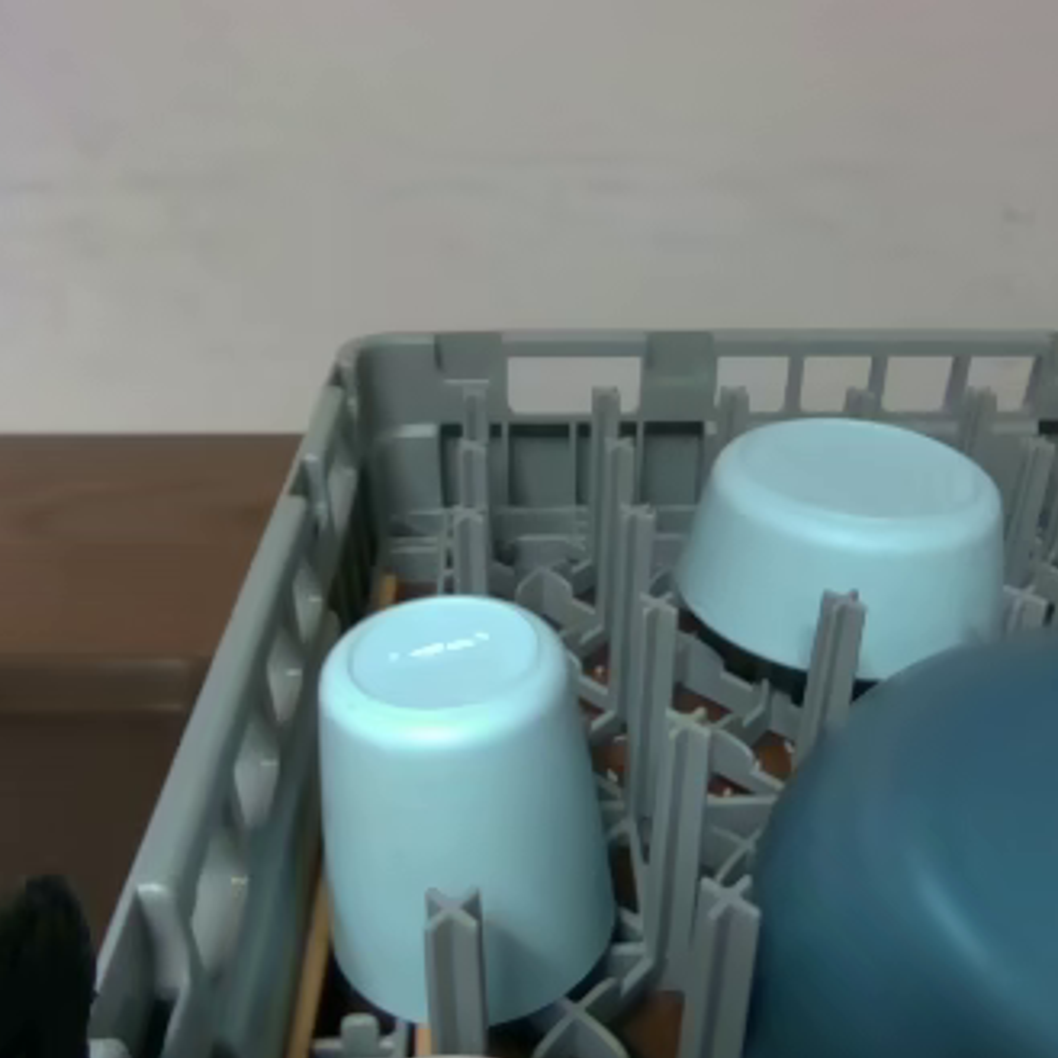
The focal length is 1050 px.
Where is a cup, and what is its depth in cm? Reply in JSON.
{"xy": [458, 789], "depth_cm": 22.2}
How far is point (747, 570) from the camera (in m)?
0.343
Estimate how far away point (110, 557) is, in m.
0.484
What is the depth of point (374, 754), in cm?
22.1
